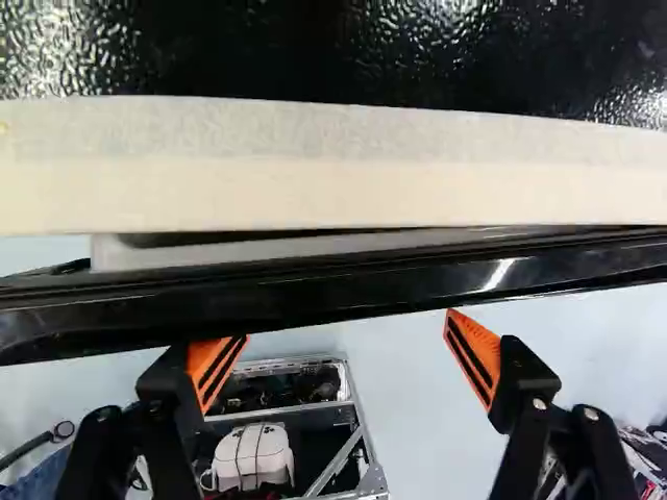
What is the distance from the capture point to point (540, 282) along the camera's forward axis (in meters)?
0.146

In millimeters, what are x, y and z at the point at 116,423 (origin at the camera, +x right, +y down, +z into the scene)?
(-94, 67, 100)

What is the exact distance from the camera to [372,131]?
10.6 cm

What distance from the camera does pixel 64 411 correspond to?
2.880ft

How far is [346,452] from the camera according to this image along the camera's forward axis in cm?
56.5

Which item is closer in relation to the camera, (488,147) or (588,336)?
(488,147)

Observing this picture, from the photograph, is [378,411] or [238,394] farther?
[378,411]

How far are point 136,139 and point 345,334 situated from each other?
966mm

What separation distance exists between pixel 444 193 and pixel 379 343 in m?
0.991

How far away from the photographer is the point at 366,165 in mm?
107

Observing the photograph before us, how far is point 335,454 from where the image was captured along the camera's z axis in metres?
0.637

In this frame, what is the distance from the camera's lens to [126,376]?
876 millimetres

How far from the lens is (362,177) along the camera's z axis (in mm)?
108

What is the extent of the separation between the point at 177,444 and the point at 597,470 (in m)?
0.147

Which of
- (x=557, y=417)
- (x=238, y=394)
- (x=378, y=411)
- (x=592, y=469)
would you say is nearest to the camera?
(x=592, y=469)

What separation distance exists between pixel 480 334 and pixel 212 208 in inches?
5.98

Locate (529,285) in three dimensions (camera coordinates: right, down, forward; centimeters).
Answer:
(10.9, 1.5, 14.5)

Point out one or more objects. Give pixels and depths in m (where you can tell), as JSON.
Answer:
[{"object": "pale strip", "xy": [313, 145], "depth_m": 0.103}, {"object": "fridge door", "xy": [417, 282]}]
